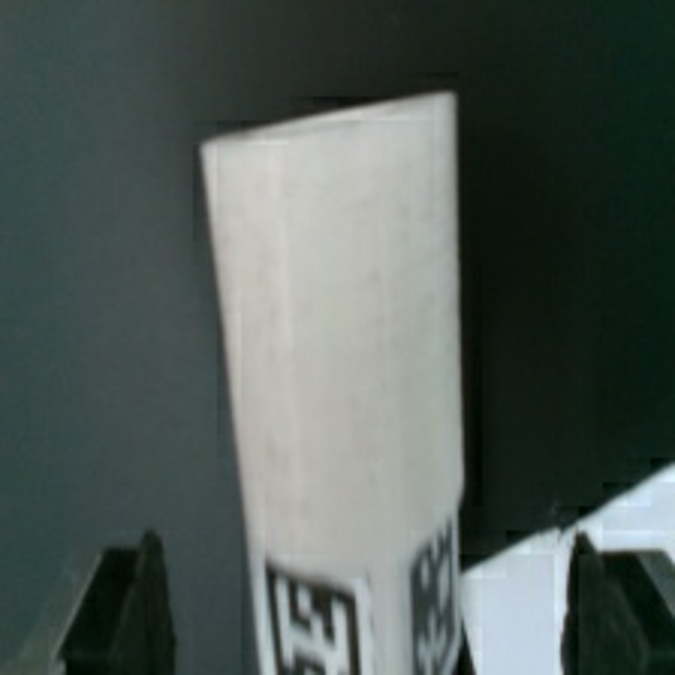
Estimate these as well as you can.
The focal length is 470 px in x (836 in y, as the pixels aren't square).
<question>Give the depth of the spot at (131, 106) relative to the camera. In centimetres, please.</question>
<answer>About 12.0 centimetres.</answer>
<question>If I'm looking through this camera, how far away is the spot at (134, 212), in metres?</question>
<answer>It's roughly 0.125 metres from the lens.</answer>
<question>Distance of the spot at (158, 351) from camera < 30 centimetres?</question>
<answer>Yes.</answer>
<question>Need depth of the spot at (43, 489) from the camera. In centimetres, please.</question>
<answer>The depth is 14.4 centimetres.</answer>
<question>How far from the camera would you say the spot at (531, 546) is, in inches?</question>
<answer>Roughly 4.8 inches from the viewpoint.</answer>
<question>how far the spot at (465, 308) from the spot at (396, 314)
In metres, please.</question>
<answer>0.040 metres or so.</answer>
